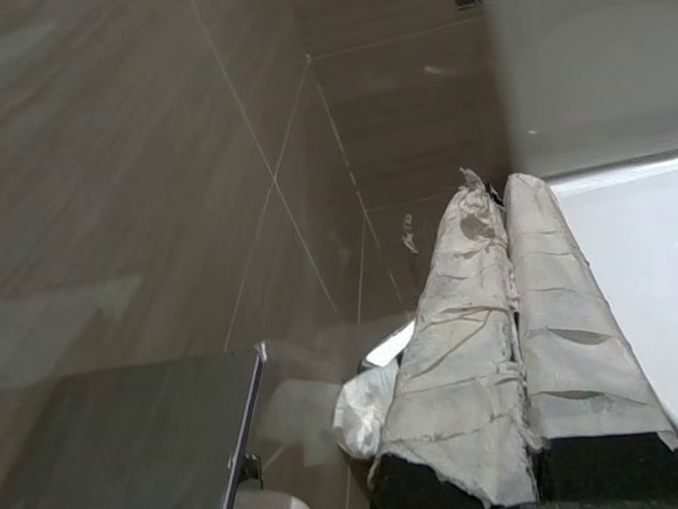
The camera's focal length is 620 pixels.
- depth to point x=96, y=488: 28 centimeters.
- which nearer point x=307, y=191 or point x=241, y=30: Point x=241, y=30.
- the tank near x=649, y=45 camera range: 66 centimeters.
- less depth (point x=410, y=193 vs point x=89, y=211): Point x=89, y=211.
